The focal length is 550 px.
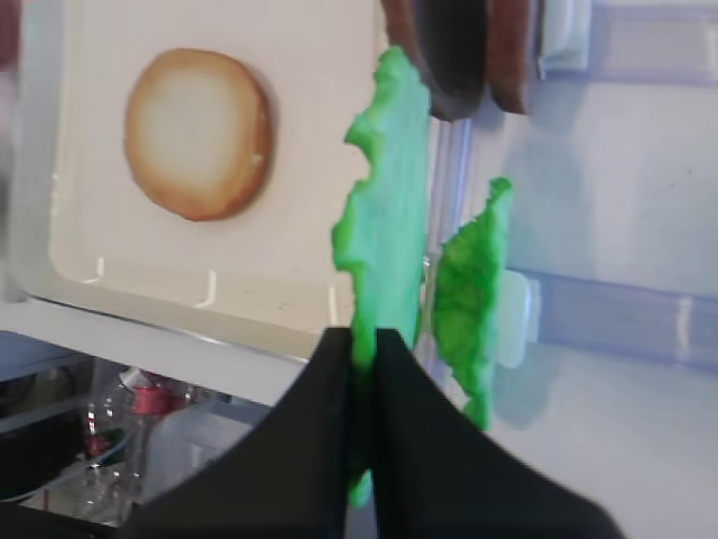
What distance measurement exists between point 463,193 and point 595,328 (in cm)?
9.1

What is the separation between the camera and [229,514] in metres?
0.06

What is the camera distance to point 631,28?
25.2cm

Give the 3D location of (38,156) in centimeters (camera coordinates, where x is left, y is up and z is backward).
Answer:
(21.4, 6.3, -36.5)

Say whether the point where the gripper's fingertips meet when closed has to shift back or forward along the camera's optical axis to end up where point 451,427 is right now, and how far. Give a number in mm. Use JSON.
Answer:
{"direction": "back", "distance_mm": 44}

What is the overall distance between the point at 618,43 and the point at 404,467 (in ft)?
0.82

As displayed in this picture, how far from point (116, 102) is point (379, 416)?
0.33 metres

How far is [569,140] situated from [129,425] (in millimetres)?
1132

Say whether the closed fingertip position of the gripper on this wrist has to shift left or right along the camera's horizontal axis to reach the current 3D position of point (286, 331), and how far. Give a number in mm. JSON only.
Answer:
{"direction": "left", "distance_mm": 43}

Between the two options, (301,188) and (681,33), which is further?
(301,188)

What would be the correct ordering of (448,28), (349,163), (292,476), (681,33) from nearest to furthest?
1. (292,476)
2. (448,28)
3. (681,33)
4. (349,163)

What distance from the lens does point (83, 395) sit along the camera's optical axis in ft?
4.29

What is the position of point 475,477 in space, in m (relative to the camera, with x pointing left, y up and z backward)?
(-0.013, -0.026, -0.065)

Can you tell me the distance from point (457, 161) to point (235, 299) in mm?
153

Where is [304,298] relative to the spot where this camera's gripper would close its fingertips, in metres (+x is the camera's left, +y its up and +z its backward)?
(0.033, -0.001, -0.191)

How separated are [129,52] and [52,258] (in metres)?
0.15

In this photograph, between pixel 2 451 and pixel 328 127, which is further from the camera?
pixel 2 451

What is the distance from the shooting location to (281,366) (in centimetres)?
32.2

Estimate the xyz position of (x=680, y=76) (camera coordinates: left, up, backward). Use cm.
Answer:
(-14.2, 7.8, -24.7)

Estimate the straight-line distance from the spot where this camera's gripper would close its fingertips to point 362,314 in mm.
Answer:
20

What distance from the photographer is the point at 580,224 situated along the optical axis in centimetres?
26.4

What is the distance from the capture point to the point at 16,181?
356 millimetres

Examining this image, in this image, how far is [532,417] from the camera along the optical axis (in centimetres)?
27.3

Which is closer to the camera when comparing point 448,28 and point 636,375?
point 448,28

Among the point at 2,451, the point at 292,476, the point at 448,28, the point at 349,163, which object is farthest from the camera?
the point at 2,451

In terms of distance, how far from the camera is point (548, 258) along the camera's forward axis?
269 mm

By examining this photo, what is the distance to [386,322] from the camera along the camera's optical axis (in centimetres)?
12.4
